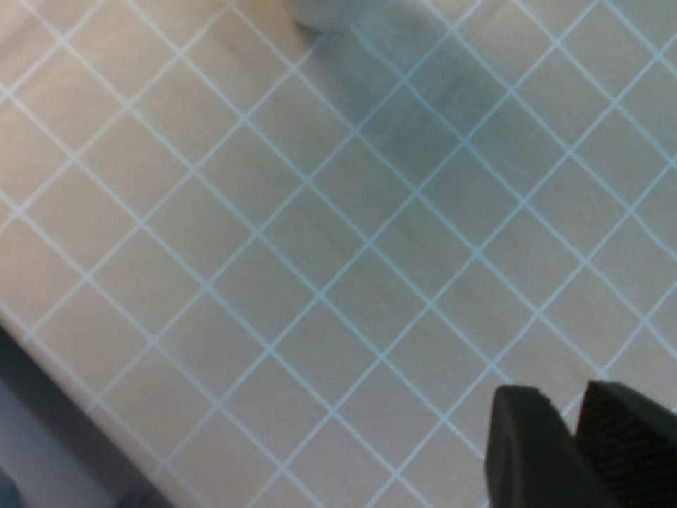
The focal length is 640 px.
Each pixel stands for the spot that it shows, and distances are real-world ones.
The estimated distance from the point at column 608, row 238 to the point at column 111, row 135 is 0.284 meters.
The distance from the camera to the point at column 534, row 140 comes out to 0.370 meters.
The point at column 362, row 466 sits 0.347 meters from the camera.
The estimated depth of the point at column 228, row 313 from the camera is 0.345 meters.
